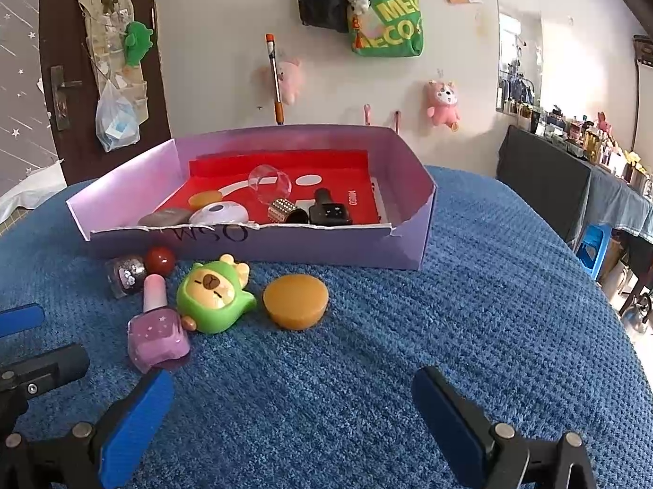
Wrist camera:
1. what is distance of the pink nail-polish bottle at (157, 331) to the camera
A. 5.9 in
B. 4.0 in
A.
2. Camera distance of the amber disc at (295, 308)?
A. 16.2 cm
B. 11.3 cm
A.
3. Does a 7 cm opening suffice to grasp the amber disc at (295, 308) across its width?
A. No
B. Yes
B.
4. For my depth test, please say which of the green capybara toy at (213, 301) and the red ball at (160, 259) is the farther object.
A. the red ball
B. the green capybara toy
A.
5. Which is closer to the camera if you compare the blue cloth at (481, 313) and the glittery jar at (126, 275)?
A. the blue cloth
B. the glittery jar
A.
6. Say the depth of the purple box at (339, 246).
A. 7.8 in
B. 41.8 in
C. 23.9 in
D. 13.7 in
A.
